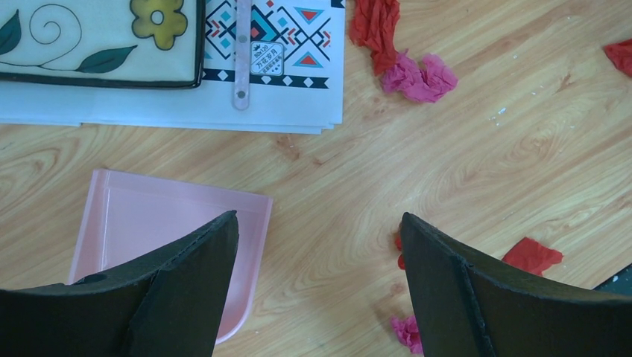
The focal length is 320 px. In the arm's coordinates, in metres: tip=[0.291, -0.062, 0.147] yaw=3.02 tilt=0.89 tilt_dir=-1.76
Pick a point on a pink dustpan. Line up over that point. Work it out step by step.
Pink dustpan: pixel (145, 210)
Spot straight below the gripper: (305, 199)
Error right in the picture ≈ -0.134 m
Error up in the picture ≈ -0.009 m
Picture right, in the arm's axes = (cos(yaw), sin(yaw)) = (cos(3.02), sin(3.02)) = (-0.993, 0.121)
Picture up, in the arm's axes = (-sin(yaw), cos(yaw)) = (-0.121, -0.993)
Move = error right · picture right + error up · picture up = -0.134 · (-0.993, 0.121) + (-0.009) · (-0.121, -0.993) = (0.134, -0.007) m
Goal = tip + move = (0.291, -0.062) + (0.134, -0.007) = (0.425, -0.069) m
Length of the move = √(0.134² + (-0.007)²) = 0.134 m
Already lined up (within 0.02 m)? 0.134 ≥ 0.02, so no
